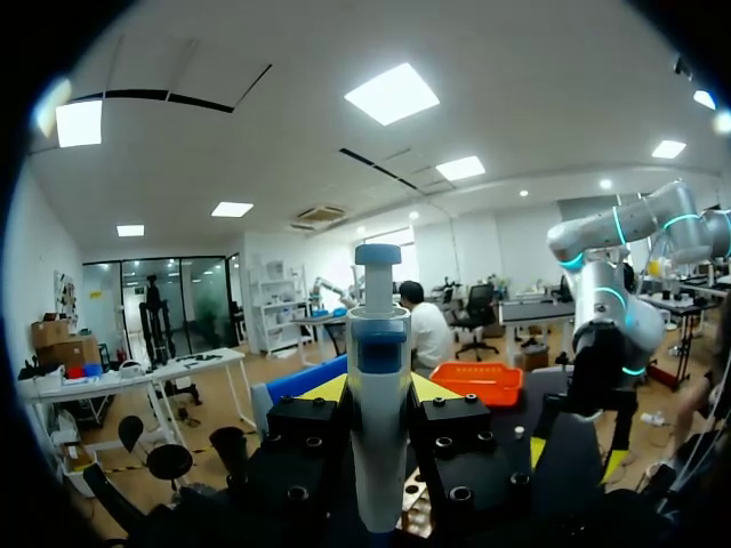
Say the depth of the surface at x=233, y=214. Report lengths in cm. -> 338
Depth check: is the surface at x=476, y=308 in front of the surface at x=247, y=179 from the camera's point of view? -> No.
What's the length of the vector from the surface at x=199, y=360 to the surface at x=247, y=179? Report lengths in cm. -> 224
Distance from camera to the surface at x=258, y=369 minus distance to the surface at x=199, y=360: what is it? Report lengths in cm. -> 204
